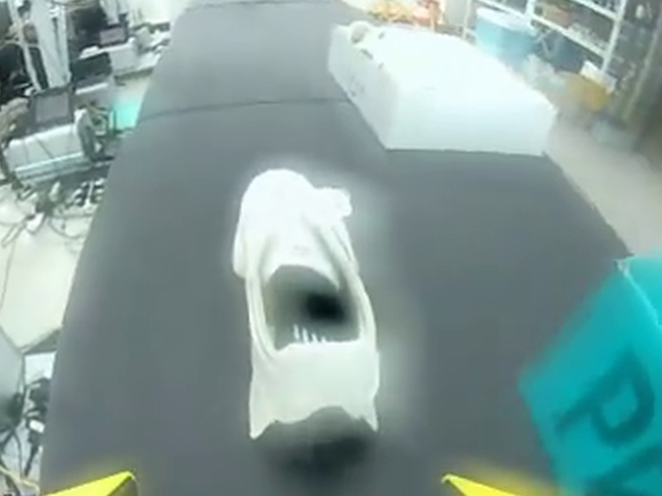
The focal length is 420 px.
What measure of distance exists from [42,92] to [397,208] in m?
2.012

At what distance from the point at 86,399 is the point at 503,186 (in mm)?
566

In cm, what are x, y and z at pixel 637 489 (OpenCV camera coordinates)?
(19.8, 13.4, 17.8)

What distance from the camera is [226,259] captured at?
0.412m

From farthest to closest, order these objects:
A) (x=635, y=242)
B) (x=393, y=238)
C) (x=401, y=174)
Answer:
(x=635, y=242) > (x=401, y=174) > (x=393, y=238)

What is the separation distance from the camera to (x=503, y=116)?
59.1 cm

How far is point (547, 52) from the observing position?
3367 millimetres

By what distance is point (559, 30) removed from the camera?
123.31 inches

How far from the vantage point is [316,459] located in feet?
0.892

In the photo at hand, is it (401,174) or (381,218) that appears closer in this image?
(381,218)

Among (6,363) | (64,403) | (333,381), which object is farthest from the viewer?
(6,363)

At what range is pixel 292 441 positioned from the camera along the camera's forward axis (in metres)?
0.281

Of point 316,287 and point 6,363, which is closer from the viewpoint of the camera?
point 316,287

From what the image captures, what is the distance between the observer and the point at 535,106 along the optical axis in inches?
23.09

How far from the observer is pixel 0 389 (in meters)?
0.794

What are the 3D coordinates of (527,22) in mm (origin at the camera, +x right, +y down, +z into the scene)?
(1894, -2254, 3335)

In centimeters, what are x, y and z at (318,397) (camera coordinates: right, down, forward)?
(-0.7, 8.1, 22.0)

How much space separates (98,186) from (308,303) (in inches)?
72.25

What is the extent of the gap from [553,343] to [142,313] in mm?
395

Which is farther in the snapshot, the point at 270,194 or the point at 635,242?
the point at 635,242

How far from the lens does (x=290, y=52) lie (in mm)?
949

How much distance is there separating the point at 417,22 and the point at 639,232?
370.7 centimetres

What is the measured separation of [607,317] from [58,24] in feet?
7.889
